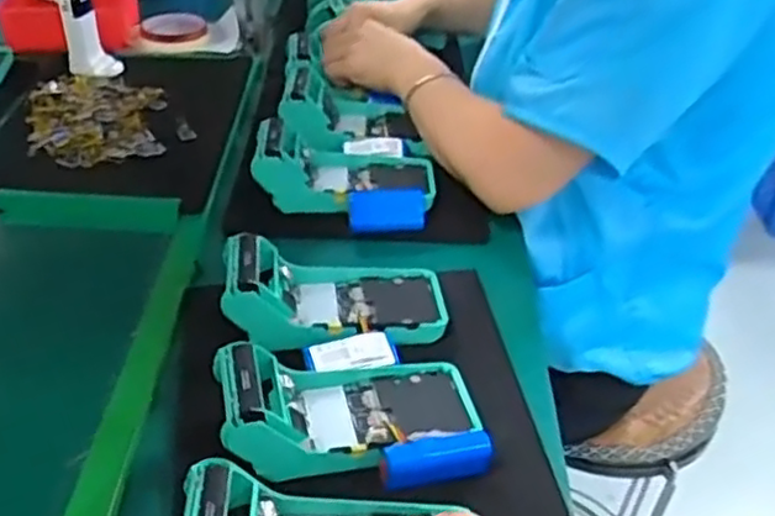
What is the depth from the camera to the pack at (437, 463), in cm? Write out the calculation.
Edge pixels: (380, 469), (493, 446)
True span parallel to the image plane ≈ 7.2 cm
Span in pixels = sqrt((493 - 380)^2 + (469 - 446)^2) = 115 px
Focal length ≈ 790 px
Distance = focal length * true span / span in pixels = 790 * 7.2 / 115 = 49.5 cm
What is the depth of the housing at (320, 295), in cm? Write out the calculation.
Edge pixels: (224, 284), (446, 330)
True span parallel to the image plane ≈ 17.4 cm
Span in pixels = sqrt((446 - 224)^2 + (330 - 284)^2) = 227 px
Distance = focal length * true span / span in pixels = 790 * 17.4 / 227 = 60.6 cm
